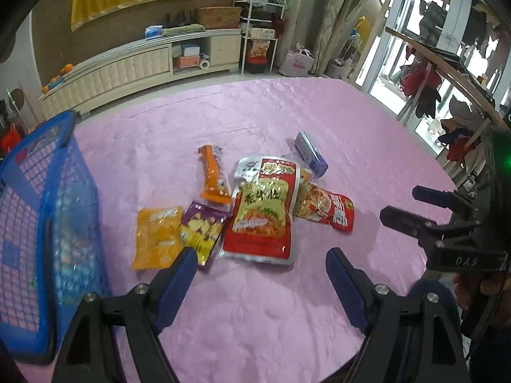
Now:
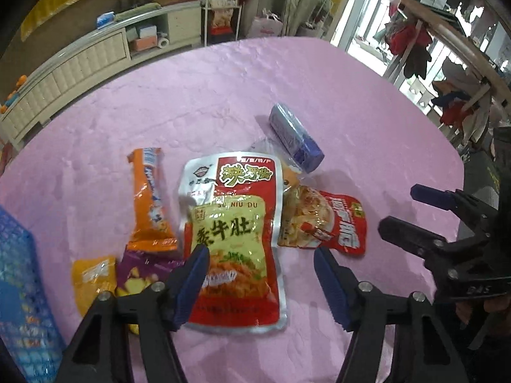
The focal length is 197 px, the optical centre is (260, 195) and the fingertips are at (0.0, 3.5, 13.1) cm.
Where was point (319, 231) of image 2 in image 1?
[320, 211]
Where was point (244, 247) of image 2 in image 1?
[273, 206]
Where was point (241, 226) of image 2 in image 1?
[273, 194]
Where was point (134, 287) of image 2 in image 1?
[195, 225]
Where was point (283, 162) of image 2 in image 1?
[301, 166]
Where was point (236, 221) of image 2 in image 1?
[270, 191]
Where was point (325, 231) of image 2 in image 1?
[324, 211]
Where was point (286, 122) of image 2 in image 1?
[306, 143]
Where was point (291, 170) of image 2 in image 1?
[306, 171]
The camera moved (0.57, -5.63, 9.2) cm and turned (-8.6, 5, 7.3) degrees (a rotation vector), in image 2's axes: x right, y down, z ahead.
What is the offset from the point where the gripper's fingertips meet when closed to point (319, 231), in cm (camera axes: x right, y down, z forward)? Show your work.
Match in image 1: (320, 211)
Lens distortion: small
Without the rotation = (320, 211) rotated by (8.6, -5, -7.3) degrees = (301, 175)
Shift in y = 175 - 231 = -56 px
Pixels from centre = 175 - 195 = -20 px
Depth = (focal length * move down - pixels from centre * move ahead) / shift = (197 * (-5.63) - (-20) * 9.2) / (-56) = (-1109.11 - (-184)) / (-56) = -925.11 / (-56) = 16.5 cm
Right of the camera ~ 5.2 cm
Down from the camera ~ 3.2 cm
From the fingertips = (right, down, depth) - fingertips = (5.2, 3.2, 16.5) - (0.0, 3.5, 13.1) = (5.2, -0.3, 3.4) cm
Between the fingers? no
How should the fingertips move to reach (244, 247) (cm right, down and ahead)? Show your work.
Match in image 1: (273, 206)
Lens distortion: small
Without the rotation = (273, 206) rotated by (8.6, -5, -7.3) degrees = (255, 176)
Shift in y = 176 - 247 = -71 px
Pixels from centre = 176 - 195 = -19 px
Depth = (focal length * move down - pixels from centre * move ahead) / shift = (197 * (-5.63) - (-19) * 9.2) / (-71) = (-1109.11 - (-174.8)) / (-71) = -934.31 / (-71) = 13.2 cm
Right of the camera = (x - centre x) * depth / focal length = (244 - 260) * 13.2 / 197 = -1.1 cm
Down from the camera = (y - centre y) * depth / focal length = (247 - 195) * 13.2 / 197 = 3.5 cm
From the fingertips = (right, down, depth) - fingertips = (-1.1, 3.5, 13.2) - (0.0, 3.5, 13.1) = (-1.1, 0.0, 0.1) cm
Between the fingers? yes
